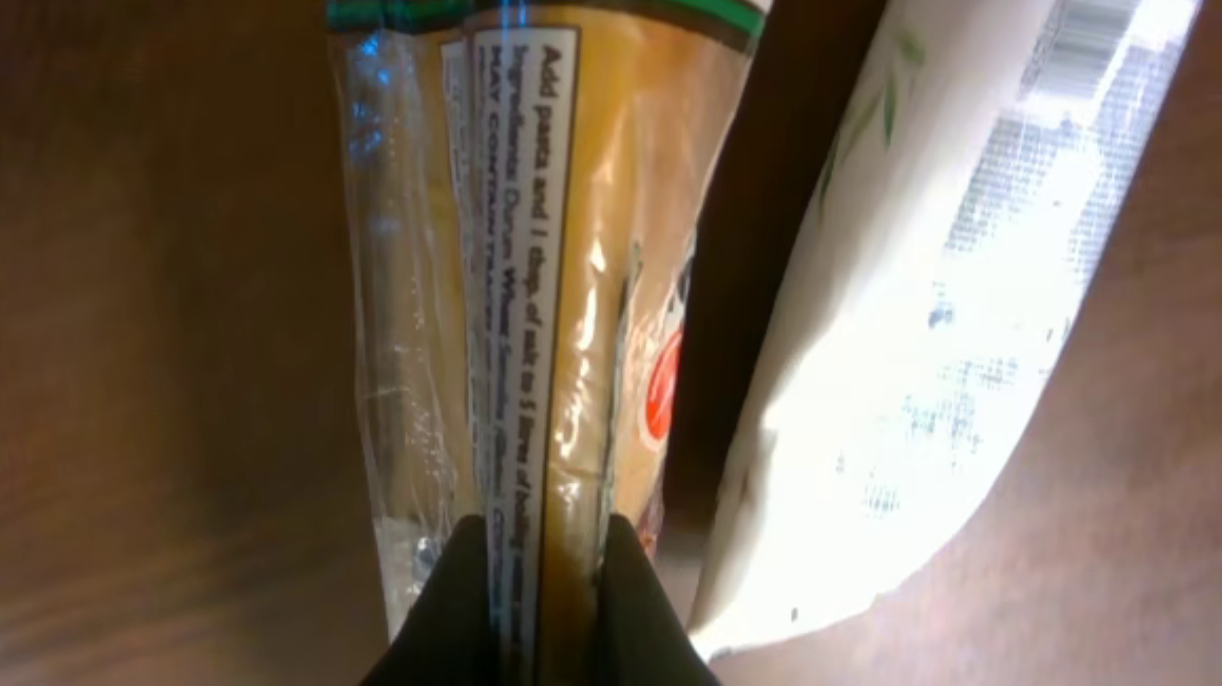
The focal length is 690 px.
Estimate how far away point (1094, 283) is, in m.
0.19
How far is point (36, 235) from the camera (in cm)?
15.1
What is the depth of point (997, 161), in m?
0.13
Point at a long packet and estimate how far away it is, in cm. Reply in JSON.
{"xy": [1033, 34], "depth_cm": 12.2}
